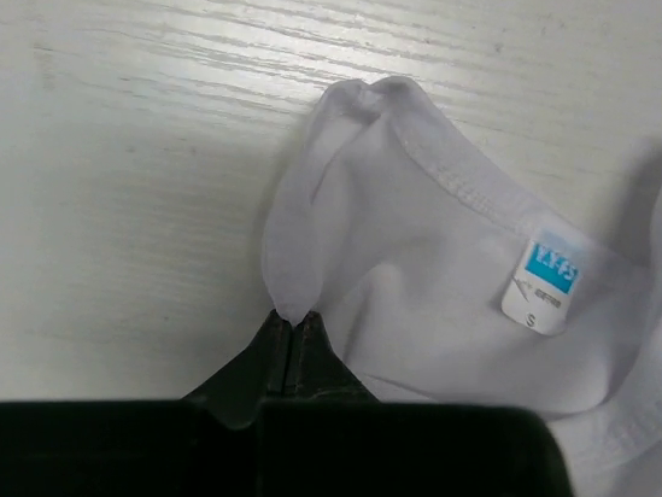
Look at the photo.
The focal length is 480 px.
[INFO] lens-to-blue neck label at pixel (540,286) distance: 15.7 cm
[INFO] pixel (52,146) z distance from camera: 13.5 cm
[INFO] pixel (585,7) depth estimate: 14.2 cm
